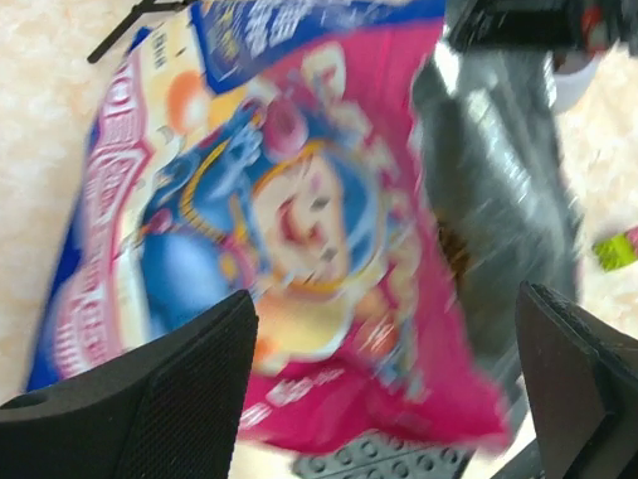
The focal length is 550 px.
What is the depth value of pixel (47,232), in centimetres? Roughly 48.0 cm.
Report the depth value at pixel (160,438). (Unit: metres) I'd say 0.089 m.
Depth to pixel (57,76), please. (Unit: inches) It's 20.2 in away.
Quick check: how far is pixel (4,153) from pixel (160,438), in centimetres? 47.9 cm
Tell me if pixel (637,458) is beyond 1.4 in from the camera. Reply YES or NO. YES
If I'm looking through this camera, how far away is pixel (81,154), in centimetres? Maybe 49.9 cm.
